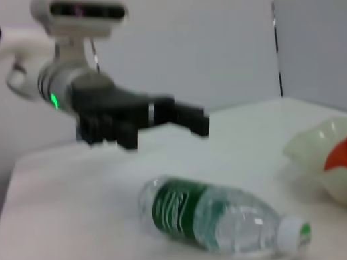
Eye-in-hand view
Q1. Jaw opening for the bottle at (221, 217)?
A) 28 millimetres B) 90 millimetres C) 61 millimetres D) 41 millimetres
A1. C

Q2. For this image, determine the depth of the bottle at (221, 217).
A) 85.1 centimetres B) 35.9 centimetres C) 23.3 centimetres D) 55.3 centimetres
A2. B

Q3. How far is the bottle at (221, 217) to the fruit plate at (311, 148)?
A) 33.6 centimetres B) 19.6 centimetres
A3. B

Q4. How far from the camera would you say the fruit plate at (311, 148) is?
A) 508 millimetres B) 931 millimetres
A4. A

